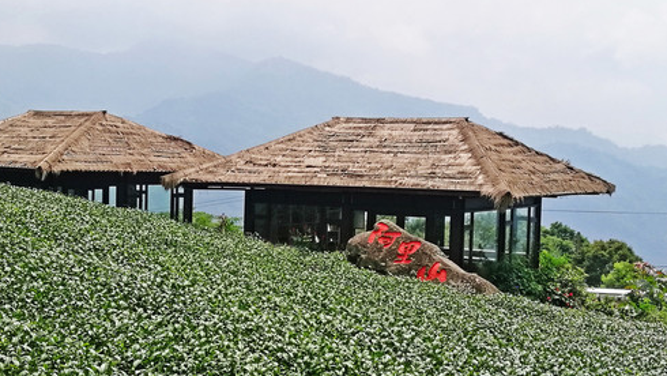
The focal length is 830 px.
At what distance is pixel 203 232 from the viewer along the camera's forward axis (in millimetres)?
16228

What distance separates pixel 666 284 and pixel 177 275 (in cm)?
1315

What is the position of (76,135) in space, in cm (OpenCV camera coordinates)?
(-681, -139, 2168)

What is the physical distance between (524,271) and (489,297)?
159 inches

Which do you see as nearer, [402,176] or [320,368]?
[320,368]

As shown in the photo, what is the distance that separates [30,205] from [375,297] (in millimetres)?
6257

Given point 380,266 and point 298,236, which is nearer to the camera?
point 380,266

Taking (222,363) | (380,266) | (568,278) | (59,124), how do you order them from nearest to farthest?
(222,363) → (380,266) → (568,278) → (59,124)

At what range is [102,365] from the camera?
677cm

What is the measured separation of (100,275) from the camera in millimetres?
9946

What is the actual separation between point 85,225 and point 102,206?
115 inches

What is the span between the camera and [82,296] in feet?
29.8

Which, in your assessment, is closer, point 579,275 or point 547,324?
point 547,324

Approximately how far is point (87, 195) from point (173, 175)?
5.00 metres

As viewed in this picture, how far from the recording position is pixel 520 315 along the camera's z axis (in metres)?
13.1

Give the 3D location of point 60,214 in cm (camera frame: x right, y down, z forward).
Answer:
(-451, 44, 1346)

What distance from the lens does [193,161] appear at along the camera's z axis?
24.6 m

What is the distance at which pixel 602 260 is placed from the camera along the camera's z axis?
1418 inches

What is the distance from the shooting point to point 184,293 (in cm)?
976

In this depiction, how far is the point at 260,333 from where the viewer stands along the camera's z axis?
8.59 m

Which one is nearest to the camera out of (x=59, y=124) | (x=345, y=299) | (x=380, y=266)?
(x=345, y=299)

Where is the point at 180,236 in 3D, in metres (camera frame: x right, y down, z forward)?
(-2.62, 0.83, 14.01)

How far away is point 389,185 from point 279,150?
3.71 meters
